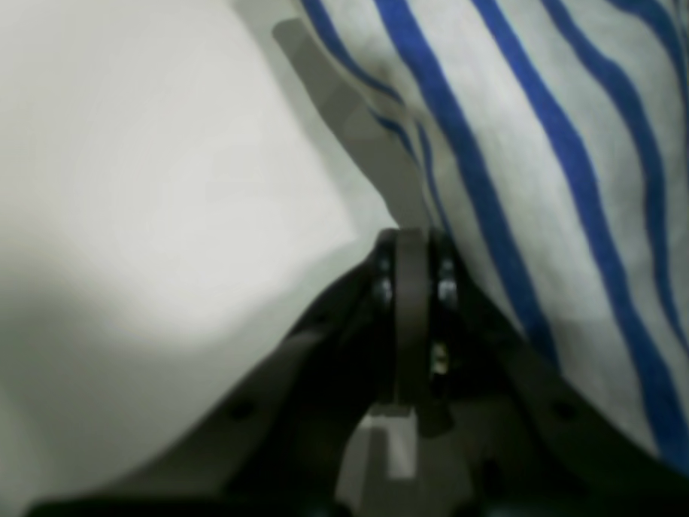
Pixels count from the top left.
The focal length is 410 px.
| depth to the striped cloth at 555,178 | 94 millimeters. |
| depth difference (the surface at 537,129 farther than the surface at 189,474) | 40 millimeters. |
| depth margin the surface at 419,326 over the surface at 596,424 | 36 millimeters. |
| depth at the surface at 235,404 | 66 millimeters. |
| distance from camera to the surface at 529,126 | 95 millimeters. |
